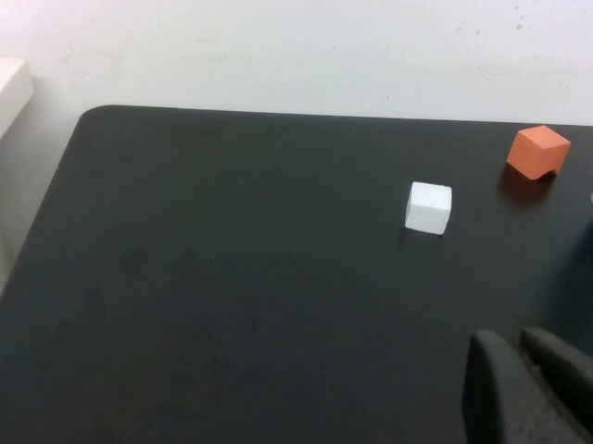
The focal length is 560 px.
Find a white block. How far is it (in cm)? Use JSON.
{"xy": [15, 78], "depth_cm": 50.8}
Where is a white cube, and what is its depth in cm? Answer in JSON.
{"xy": [429, 203], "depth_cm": 46.4}
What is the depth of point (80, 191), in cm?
47.6
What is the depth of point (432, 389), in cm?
35.1
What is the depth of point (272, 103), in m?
0.614
